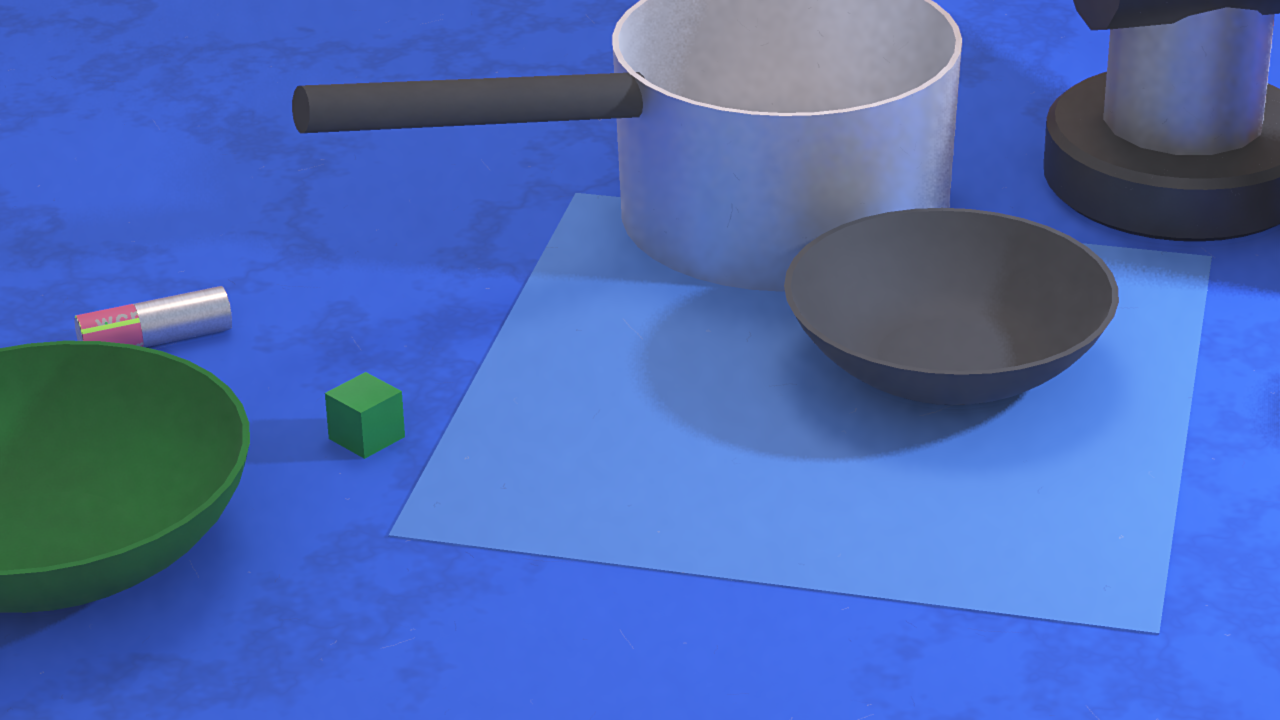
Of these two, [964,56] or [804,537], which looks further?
[964,56]

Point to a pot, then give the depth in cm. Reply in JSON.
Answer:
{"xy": [717, 160], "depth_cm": 133.5}

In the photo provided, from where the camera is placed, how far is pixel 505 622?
3.754 ft

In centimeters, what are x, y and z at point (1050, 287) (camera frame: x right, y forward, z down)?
(19.1, 132.3, -3.4)

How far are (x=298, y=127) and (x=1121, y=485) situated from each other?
399 millimetres

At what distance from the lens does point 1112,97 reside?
1423mm

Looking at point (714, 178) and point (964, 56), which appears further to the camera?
point (964, 56)

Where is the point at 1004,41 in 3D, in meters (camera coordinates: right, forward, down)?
(0.205, 1.602, -0.179)

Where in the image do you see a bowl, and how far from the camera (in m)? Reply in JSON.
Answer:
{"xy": [951, 302], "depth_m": 1.341}

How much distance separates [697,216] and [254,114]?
304 millimetres

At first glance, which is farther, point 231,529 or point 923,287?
point 923,287

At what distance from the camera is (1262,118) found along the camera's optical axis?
1418 millimetres

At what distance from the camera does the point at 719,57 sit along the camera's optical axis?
147.3 centimetres

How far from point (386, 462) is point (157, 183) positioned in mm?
299

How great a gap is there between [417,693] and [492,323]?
28.2cm

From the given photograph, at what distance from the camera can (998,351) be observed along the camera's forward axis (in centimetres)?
130.7

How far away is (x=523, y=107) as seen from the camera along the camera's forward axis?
132.2cm

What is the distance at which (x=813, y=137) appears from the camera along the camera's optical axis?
1320 mm

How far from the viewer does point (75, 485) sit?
4.020 feet
